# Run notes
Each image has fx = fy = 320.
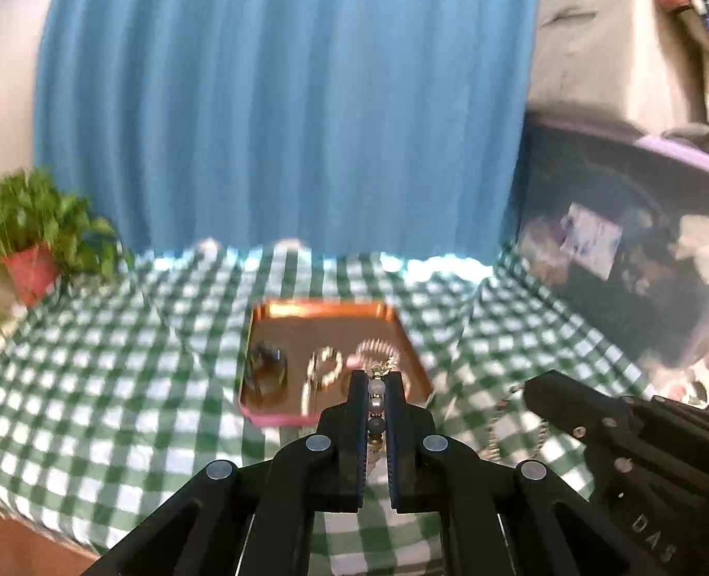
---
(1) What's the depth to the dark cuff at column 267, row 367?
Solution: Roughly 41.2 cm from the viewpoint.
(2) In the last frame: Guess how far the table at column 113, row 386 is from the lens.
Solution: I'd estimate 34.8 cm.
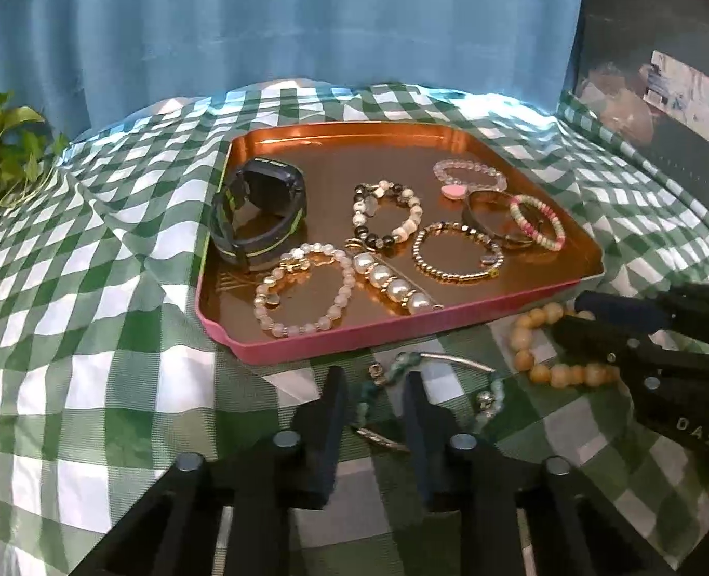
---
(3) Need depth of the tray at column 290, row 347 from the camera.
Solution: It's 12.8 cm away.
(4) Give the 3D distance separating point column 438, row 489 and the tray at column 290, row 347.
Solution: Approximately 8.3 cm.
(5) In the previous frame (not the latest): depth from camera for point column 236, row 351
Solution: About 44.2 cm from the camera.
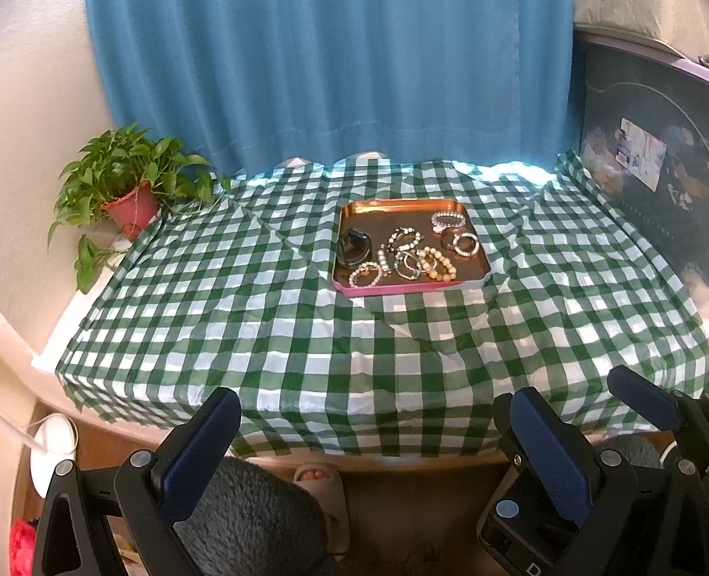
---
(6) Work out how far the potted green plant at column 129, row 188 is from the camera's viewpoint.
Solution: Maybe 62.0 cm.
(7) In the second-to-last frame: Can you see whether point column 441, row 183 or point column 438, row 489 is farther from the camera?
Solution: Point column 441, row 183.
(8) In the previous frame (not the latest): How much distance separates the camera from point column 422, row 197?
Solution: Looks like 23.5 cm.
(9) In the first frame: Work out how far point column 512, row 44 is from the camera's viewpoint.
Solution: Point column 512, row 44 sits about 49.3 cm away.
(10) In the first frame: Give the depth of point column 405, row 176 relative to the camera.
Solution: Around 64.4 cm.
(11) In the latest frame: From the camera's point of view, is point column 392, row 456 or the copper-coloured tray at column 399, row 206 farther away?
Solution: Probably the copper-coloured tray at column 399, row 206.
